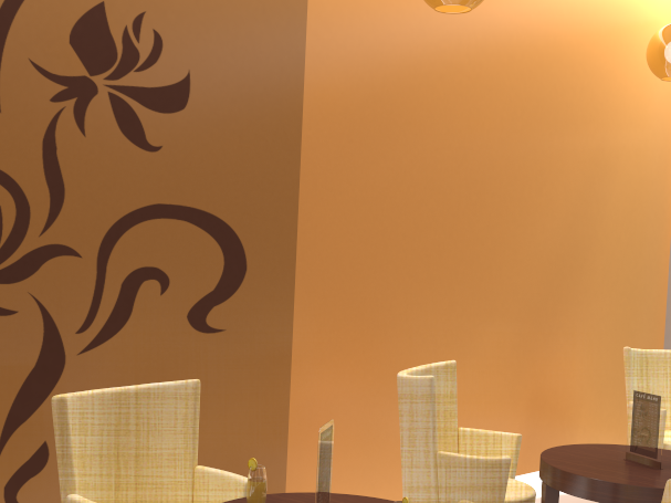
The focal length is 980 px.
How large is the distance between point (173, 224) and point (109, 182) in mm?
380

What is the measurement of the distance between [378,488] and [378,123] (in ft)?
6.75

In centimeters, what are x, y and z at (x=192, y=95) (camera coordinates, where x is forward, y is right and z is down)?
(454, -66, -72)

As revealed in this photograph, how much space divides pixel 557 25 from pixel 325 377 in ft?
9.83

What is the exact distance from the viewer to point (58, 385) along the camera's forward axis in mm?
4103

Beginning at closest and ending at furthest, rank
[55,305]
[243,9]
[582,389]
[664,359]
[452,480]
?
[55,305] < [452,480] < [243,9] < [664,359] < [582,389]

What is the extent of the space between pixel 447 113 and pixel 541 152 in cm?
100

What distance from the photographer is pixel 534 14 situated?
6422 millimetres

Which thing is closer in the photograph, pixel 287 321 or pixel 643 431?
pixel 643 431

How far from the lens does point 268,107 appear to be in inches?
192

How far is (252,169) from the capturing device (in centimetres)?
481

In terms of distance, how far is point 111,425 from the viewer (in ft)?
12.3

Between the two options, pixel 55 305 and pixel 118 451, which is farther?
pixel 55 305

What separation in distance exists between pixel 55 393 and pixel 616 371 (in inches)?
183

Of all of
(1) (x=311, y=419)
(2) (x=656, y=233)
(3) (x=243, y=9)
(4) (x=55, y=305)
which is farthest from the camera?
(2) (x=656, y=233)

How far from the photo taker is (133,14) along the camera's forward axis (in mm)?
4307

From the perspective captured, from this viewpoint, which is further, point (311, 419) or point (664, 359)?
point (664, 359)

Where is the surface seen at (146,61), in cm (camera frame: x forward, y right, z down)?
(436, -84, -84)

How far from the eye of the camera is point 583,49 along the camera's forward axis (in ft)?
22.4

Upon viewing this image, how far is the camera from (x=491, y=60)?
6.12m

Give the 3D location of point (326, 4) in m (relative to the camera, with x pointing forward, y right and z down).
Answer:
(5.12, -0.05, -1.27)

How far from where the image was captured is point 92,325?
13.8 feet

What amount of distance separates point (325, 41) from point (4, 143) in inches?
73.9
